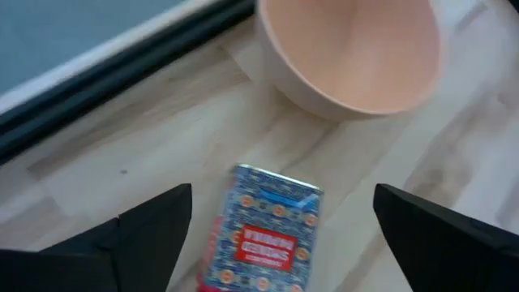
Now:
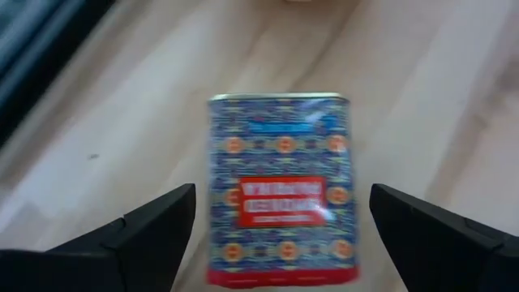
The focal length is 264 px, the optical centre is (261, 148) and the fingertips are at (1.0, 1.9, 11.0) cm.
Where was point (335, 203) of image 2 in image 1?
[299, 259]
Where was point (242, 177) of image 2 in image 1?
[246, 224]
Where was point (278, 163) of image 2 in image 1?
[271, 221]
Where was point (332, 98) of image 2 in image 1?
[315, 190]
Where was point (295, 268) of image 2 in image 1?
out of view
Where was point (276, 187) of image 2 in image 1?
[265, 238]
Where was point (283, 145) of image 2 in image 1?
[277, 210]
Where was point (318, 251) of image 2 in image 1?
[281, 289]
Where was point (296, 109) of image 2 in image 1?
[292, 190]
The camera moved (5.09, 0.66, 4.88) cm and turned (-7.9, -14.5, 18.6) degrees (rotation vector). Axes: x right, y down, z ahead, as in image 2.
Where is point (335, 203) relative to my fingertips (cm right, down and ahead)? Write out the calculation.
In image 1: (299, 259)
Lens distortion: small
With the camera's turn undone = (299, 259) rotated by (7.9, 14.5, -18.6) degrees = (397, 197)
Parallax in x = 397 − 335 = 62 px
Pixels from centre = 397 − 261 = 136 px
Depth = (focal length × move right − pixels from centre × move ahead) / parallax = (264 × 5.09 − 136 × 4.88) / 62 = (1343.76 − 663.68) / 62 = 680.08 / 62 = 11.0 cm
Right of the camera = (x − centre x) × depth / focal length = (335 − 261) × 11.0 / 264 = 3.1 cm
Down from the camera = (y − centre y) × depth / focal length = (203 − 148) × 11.0 / 264 = 2.3 cm
Offset = (right, down, depth) − fingertips = (3.1, 2.3, 11.0) − (1.0, 1.9, 11.0) = (2.1, 0.4, 0.0) cm
Between the fingers? maybe
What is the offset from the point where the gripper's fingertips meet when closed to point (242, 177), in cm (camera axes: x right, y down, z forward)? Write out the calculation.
In image 1: (246, 224)
Lens distortion: small
With the camera's turn undone = (246, 224) rotated by (7.9, 14.5, -18.6) degrees = (331, 178)
Parallax in x = 331 − 242 = 89 px
Pixels from centre = 331 − 261 = 70 px
Depth = (focal length × move right − pixels from centre × move ahead) / parallax = (264 × 5.09 − 70 × 4.88) / 89 = (1343.76 − 341.6) / 89 = 1002.16 / 89 = 11.3 cm
Right of the camera = (x − centre x) × depth / focal length = (242 − 261) × 11.3 / 264 = -0.8 cm
Down from the camera = (y − centre y) × depth / focal length = (177 − 148) × 11.3 / 264 = 1.2 cm
Offset = (right, down, depth) − fingertips = (-0.8, 1.2, 11.3) − (1.0, 1.9, 11.0) = (-1.8, -0.7, 0.3) cm
Between the fingers? yes
